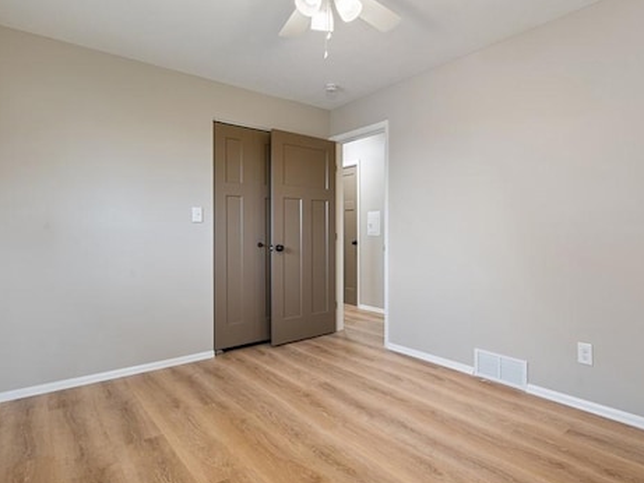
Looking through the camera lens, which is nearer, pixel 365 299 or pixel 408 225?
pixel 408 225

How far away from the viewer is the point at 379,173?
5124 mm

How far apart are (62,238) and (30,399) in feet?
3.49

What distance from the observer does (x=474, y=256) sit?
2713mm

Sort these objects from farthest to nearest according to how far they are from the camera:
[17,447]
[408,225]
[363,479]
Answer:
[408,225] > [17,447] > [363,479]

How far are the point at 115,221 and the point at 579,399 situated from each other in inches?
134

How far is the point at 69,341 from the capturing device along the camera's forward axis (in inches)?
113

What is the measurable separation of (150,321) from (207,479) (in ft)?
5.66

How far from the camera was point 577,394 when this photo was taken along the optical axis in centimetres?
214

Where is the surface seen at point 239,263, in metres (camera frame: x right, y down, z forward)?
(-0.74, 0.20, 3.67)

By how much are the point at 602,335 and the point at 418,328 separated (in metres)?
1.42

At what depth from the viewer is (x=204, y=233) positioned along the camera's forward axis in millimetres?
3435

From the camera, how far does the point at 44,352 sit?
2805 millimetres

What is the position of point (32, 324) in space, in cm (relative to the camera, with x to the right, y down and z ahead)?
(-189, 55, 277)

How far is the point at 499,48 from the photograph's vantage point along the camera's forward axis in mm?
2540

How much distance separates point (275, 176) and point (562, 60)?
2.48m

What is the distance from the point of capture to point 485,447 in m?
1.81

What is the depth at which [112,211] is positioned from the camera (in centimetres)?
303

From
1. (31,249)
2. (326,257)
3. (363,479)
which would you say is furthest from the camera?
(326,257)

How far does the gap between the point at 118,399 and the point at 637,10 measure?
12.7 ft

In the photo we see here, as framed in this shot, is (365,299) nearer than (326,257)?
No

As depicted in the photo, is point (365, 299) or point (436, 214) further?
point (365, 299)

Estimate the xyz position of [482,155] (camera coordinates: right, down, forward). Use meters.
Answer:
(1.19, -0.63, 2.66)
